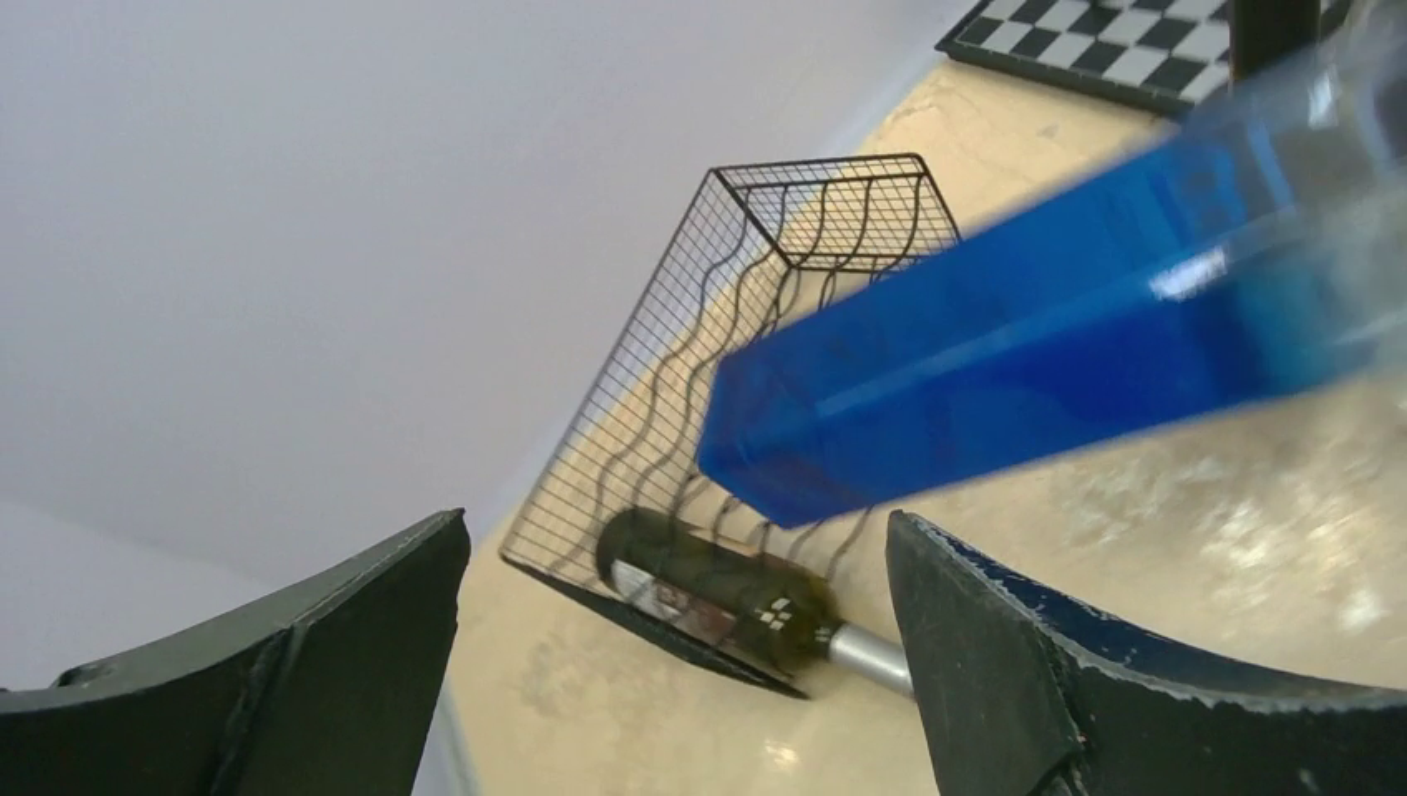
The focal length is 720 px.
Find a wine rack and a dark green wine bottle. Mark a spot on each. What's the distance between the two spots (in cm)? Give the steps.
Wine rack: at (798, 231), depth ≈ 74.2 cm
Dark green wine bottle: at (730, 592), depth ≈ 48.3 cm
Difference across the image ≈ 31.7 cm
Depth difference = 74.2 - 48.3 = 25.9 cm
Total distance = sqrt(difference across the image^2 + depth difference^2) = sqrt(31.7^2 + 25.9^2) = 40.9 cm
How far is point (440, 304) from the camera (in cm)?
66.3
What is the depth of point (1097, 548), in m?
0.446
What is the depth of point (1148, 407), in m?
0.193
